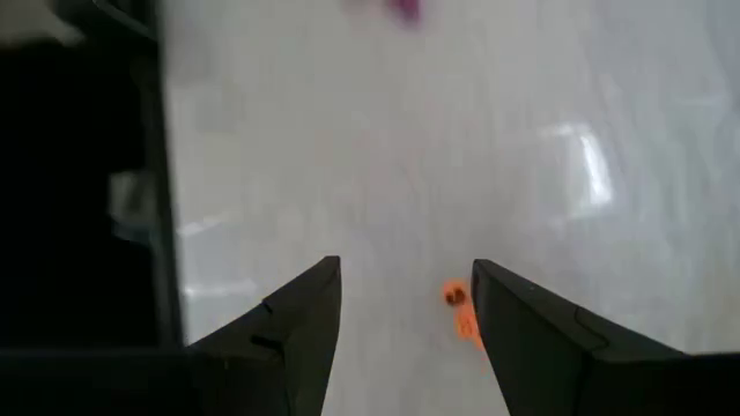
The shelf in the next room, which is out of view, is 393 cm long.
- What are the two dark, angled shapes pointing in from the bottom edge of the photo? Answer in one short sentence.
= They are the two fingers of the gripper.
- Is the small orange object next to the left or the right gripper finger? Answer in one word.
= Right
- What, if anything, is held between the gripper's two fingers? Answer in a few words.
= Nothing, the gripper is open.
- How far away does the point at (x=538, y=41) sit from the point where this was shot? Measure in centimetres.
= 17.9
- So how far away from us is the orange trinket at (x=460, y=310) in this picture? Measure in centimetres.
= 16.5
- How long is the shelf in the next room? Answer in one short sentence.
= The shelf in the next room is 393 cm long.
